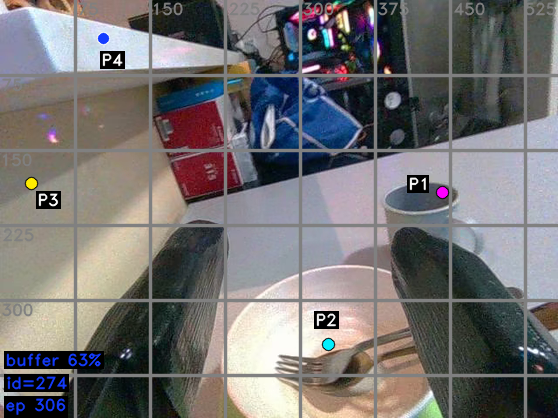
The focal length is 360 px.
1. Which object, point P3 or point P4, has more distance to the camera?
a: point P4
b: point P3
b: point P3
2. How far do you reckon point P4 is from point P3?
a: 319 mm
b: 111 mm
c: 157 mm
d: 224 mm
d: 224 mm
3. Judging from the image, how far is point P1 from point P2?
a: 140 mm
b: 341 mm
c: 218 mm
c: 218 mm
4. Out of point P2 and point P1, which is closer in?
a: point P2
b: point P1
a: point P2
